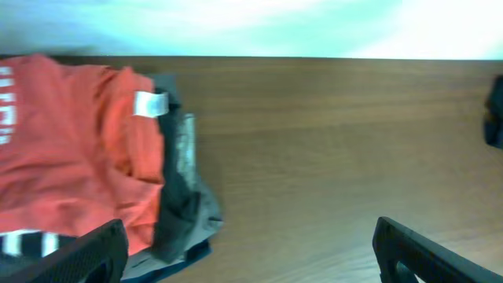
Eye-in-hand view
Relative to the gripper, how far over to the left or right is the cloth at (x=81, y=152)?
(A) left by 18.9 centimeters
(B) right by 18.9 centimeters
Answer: (A)
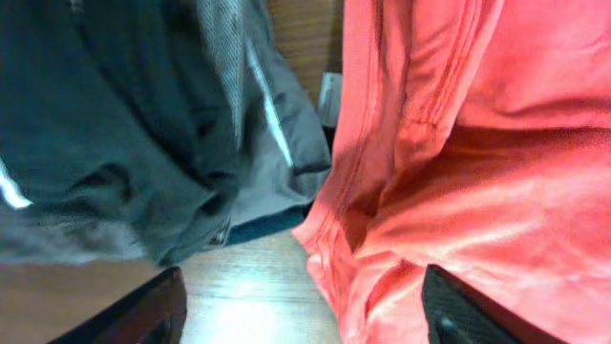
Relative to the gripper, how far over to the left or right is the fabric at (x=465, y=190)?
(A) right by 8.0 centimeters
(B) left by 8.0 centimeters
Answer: (A)
